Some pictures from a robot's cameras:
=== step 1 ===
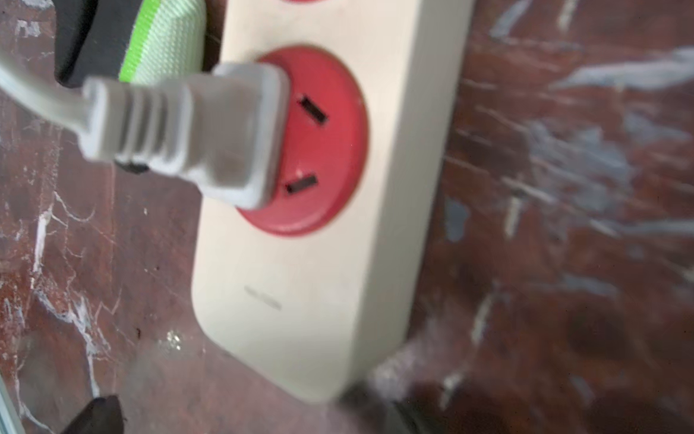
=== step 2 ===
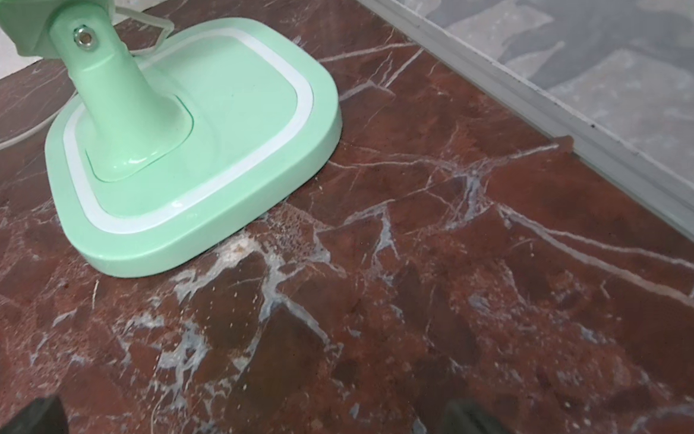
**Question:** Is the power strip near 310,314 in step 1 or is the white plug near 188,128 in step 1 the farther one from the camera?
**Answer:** power strip

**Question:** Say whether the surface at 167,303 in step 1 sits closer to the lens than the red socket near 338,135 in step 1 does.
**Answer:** nope

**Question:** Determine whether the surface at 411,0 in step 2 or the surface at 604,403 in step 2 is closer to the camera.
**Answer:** surface at 604,403 in step 2

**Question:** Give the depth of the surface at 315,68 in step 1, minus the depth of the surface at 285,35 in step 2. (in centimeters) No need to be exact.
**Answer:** -25

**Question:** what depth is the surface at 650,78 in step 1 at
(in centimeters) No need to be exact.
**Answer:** 8

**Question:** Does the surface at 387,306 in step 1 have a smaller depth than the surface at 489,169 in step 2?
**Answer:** yep

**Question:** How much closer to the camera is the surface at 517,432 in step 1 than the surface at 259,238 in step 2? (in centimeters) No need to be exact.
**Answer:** 12

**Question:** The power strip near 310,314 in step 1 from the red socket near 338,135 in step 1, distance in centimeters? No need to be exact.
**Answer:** 3

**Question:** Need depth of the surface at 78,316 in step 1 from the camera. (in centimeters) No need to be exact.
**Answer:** 18

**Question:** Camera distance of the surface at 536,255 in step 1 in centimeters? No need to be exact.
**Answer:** 9

